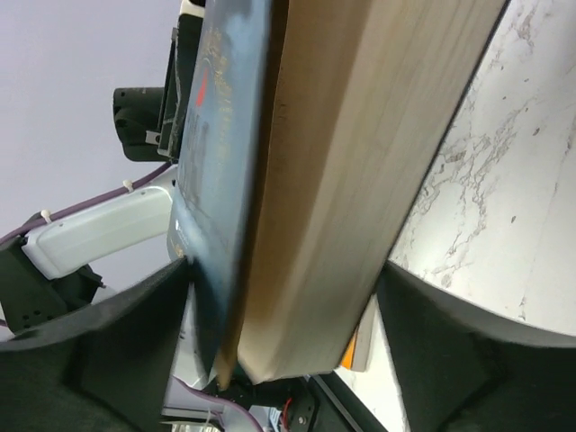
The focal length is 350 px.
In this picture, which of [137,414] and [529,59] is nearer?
[137,414]

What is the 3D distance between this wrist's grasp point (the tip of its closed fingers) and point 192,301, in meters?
0.041

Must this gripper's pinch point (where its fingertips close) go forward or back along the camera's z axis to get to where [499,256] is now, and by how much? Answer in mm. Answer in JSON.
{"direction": "forward", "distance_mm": 152}

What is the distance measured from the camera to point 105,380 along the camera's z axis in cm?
8.1

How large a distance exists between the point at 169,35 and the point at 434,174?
2.129ft

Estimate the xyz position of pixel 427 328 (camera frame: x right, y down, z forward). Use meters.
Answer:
(0.039, 0.030, 0.096)

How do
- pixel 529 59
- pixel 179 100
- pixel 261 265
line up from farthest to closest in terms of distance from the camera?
1. pixel 529 59
2. pixel 179 100
3. pixel 261 265

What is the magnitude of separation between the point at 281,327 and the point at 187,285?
5.0 cm

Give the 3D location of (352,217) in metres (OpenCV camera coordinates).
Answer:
(0.020, 0.000, 0.106)

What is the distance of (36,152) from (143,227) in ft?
1.650

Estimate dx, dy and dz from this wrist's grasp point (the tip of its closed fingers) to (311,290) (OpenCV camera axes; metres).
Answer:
(0.010, 0.003, -0.037)

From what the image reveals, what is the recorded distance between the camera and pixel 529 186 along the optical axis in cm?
29.2

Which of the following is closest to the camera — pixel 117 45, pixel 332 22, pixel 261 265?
pixel 332 22

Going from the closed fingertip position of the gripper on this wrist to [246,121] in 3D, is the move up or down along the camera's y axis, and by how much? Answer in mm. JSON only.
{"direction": "up", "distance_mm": 48}

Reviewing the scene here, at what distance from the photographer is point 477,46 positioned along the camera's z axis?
9.7cm

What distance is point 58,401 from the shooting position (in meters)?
0.065

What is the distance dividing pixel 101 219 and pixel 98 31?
555 millimetres

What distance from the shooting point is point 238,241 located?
0.105m

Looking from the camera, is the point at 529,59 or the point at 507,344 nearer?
the point at 507,344

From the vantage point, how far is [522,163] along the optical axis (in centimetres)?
30.4

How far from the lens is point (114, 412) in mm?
85

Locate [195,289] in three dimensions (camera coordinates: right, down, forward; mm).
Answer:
(-37, 29, 142)

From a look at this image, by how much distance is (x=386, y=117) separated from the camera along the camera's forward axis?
96 mm

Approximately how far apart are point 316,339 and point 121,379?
62 mm

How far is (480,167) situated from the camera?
346 mm

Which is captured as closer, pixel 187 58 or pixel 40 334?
pixel 40 334

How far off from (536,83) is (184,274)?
348mm
